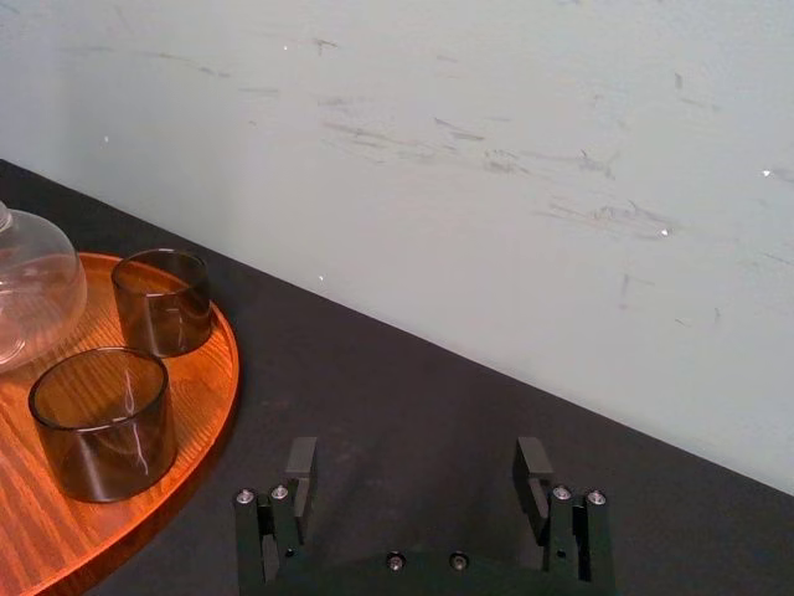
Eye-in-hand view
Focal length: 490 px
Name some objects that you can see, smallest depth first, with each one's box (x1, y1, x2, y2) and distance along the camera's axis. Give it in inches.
1. round wooden tray: [0, 253, 239, 595]; 9.7 in
2. brown glass cup: [29, 348, 176, 502]; 11.8 in
3. clear glass teapot: [0, 202, 87, 374]; 12.9 in
4. brown glass cup: [112, 248, 212, 356]; 13.4 in

